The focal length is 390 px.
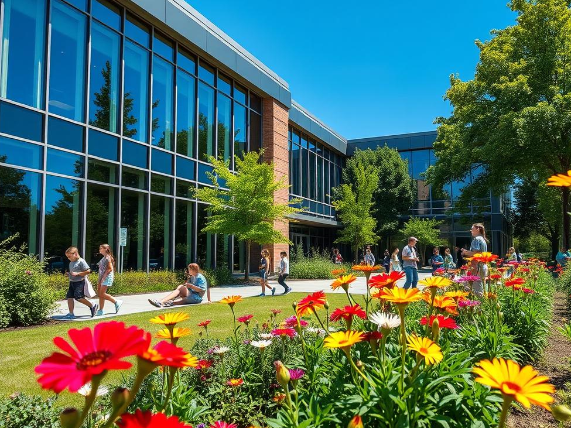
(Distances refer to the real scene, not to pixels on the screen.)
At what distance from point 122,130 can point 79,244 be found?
13.6ft

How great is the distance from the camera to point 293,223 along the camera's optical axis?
24.8 meters

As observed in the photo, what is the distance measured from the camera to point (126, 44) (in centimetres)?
1404

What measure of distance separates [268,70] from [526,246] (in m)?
56.3

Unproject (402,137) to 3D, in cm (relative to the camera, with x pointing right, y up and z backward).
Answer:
(1004, 653, -3260)

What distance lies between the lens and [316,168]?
90.9ft

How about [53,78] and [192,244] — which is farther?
[192,244]

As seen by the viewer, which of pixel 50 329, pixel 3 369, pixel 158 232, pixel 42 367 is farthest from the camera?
pixel 158 232

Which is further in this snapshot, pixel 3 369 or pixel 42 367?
pixel 3 369

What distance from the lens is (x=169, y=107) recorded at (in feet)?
51.7

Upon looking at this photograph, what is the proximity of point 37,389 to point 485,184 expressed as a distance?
1956 cm

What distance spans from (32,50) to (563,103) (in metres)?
17.5

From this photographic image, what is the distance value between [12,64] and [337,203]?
19.2 m

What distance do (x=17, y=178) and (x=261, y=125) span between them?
12.2 m

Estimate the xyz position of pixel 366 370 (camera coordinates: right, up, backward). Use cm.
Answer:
(43, -82, -200)

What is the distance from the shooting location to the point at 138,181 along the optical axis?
14294 millimetres

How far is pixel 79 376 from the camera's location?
2.47 ft

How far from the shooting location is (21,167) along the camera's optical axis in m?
10.9

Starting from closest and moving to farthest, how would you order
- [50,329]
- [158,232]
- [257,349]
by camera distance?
1. [257,349]
2. [50,329]
3. [158,232]

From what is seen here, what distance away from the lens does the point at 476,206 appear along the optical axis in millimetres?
27040

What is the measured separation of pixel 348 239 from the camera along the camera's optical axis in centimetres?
2692

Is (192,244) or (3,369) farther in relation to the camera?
(192,244)

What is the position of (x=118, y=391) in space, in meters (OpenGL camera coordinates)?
(-0.36, -0.39, -0.87)
